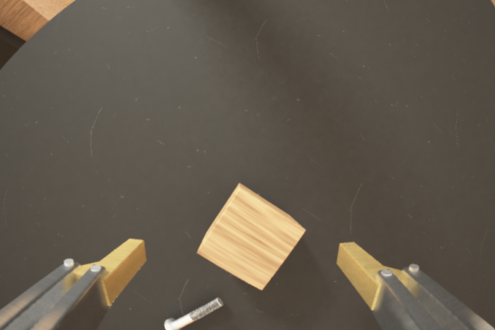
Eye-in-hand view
Euclidean distance to the bolt at (191, 317) from fingertips:
9.1 cm
Euclidean distance to the block at (250, 237) from fingertips:
1.3 cm
Euclidean distance to the spot at (432, 1) from fingertips:
34.6 cm
Euclidean distance to the spot at (451, 128) from fingertips:
23.6 cm
Euclidean distance to the spot at (247, 71) from fingertips:
13.0 cm
